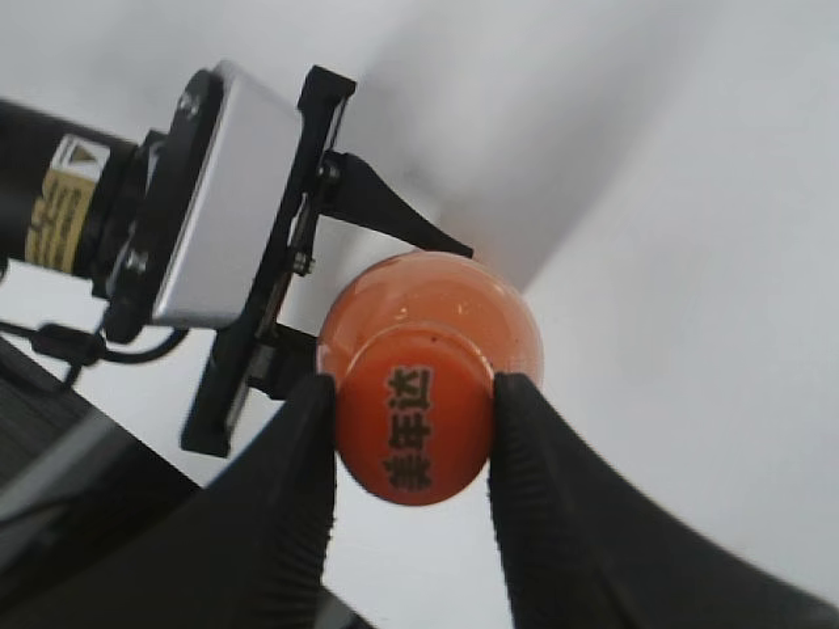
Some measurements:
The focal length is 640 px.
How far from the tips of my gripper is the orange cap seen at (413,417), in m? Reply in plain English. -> Straight-line range from the fingertips to the orange cap seen at (413,417): 0.012 meters.
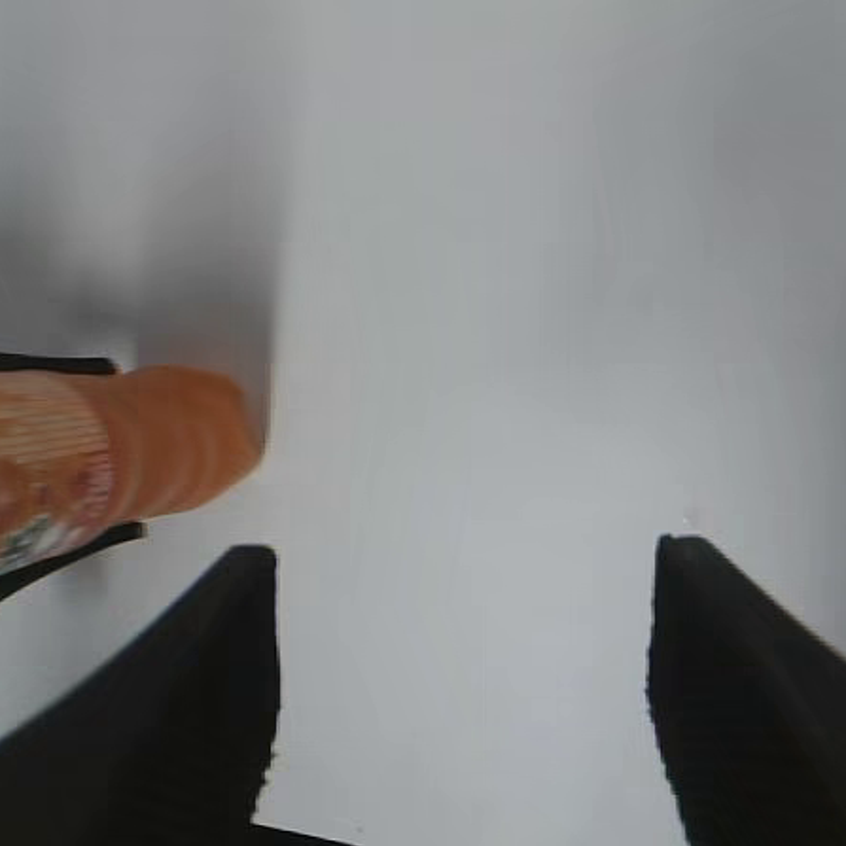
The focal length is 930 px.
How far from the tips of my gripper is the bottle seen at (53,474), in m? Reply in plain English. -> Straight-line range from the fingertips to the bottle seen at (53,474): 0.185 meters.
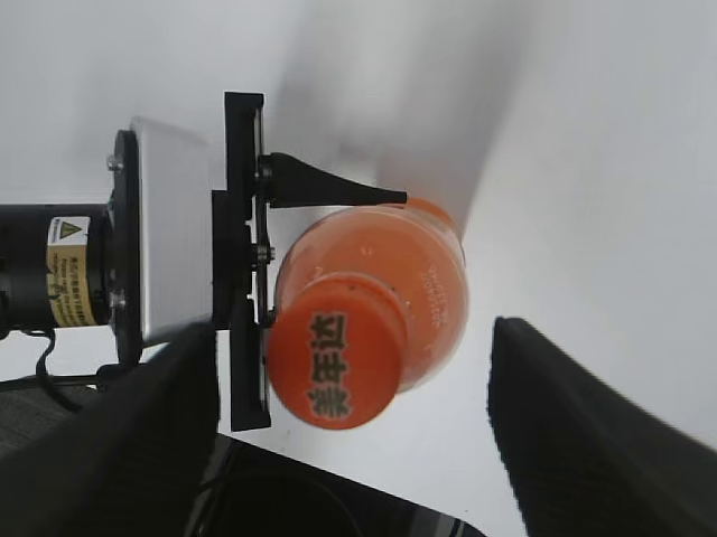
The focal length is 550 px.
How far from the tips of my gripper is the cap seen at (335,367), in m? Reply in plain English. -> Straight-line range from the fingertips to the cap seen at (335,367): 0.010 meters.
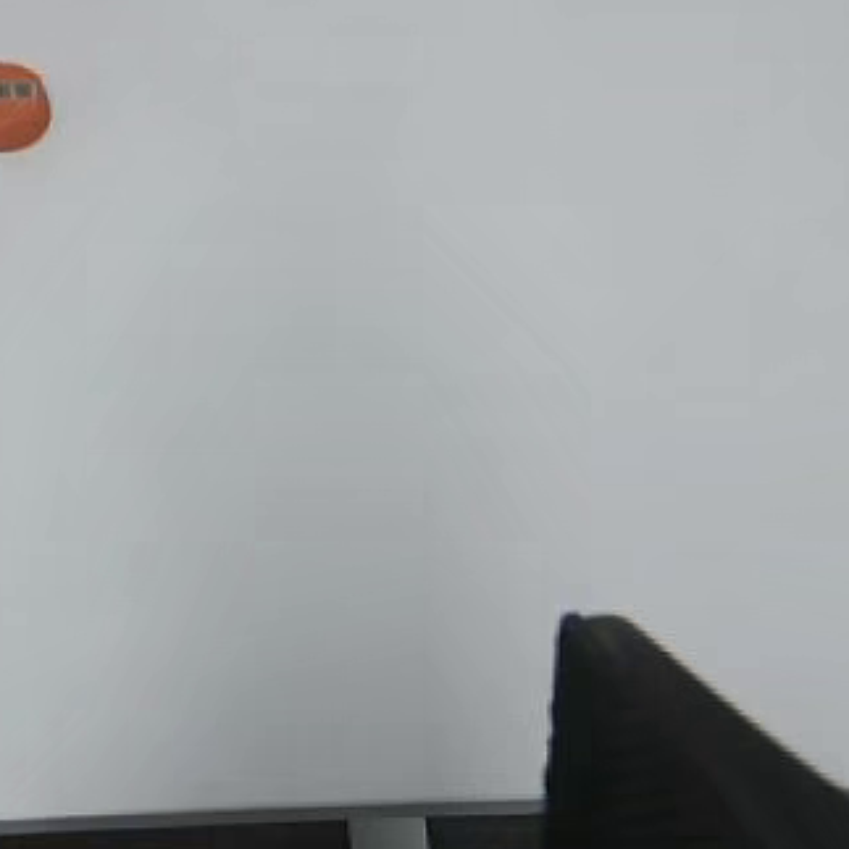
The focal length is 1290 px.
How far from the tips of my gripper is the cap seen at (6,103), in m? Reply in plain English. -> Straight-line range from the fingertips to the cap seen at (6,103): 0.356 meters.
